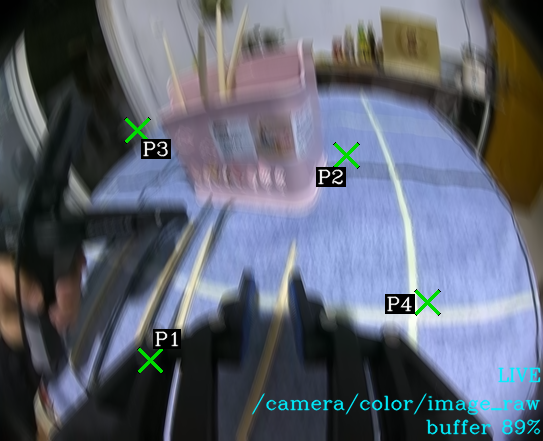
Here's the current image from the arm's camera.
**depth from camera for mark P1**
5.1 centimetres

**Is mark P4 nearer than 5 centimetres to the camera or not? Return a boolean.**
false

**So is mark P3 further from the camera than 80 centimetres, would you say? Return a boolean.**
true

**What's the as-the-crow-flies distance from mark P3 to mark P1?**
202.5 centimetres

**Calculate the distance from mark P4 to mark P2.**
18.8 centimetres

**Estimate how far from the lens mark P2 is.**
23.3 centimetres

